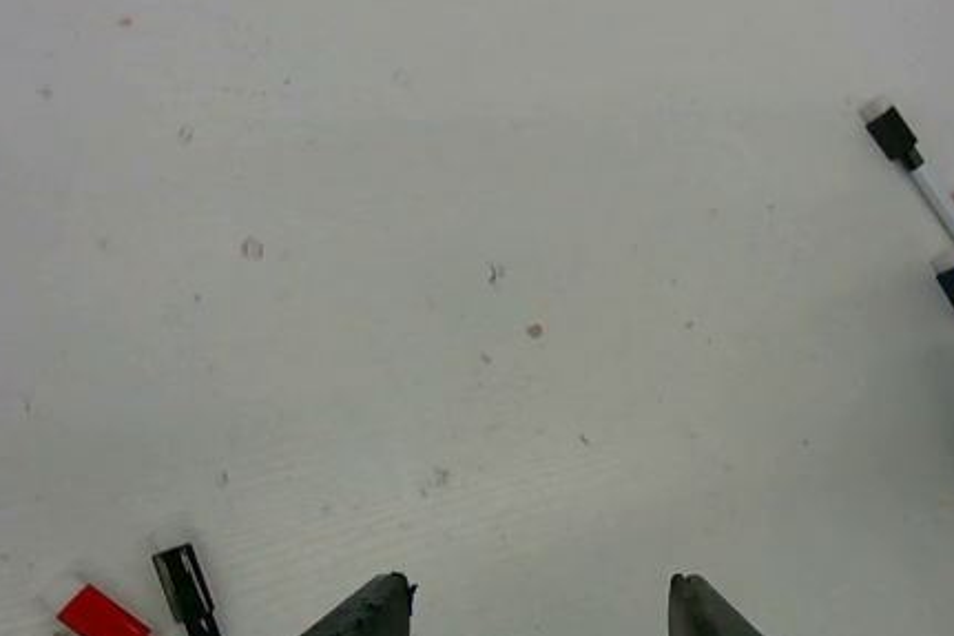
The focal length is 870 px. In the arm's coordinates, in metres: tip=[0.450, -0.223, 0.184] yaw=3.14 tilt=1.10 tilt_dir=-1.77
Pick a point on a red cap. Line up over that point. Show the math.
Red cap: pixel (89, 614)
Going straight down, the gripper lands at: (389, 615)
Gap right in the image ≈ -0.091 m
Gap up in the image ≈ -0.002 m
Image right, in the arm's axes = (cos(yaw), sin(yaw)) = (cos(3.14), sin(3.14)) = (-1.000, 0.002)
Image up, in the arm's axes = (-sin(yaw), cos(yaw)) = (-0.002, -1.000)
Move = gap right × image right + gap up × image up = -0.091 × (-1.000, 0.002) + (-0.002) × (-0.002, -1.000) = (0.091, 0.002) m
New position = tip + move = (0.450, -0.223) + (0.091, 0.002) = (0.541, -0.221) m
Length of the move = √(0.091² + 0.002²) = 0.091 m
Lined up before the move (within 0.02 m)? 0.091 ≥ 0.02, so no
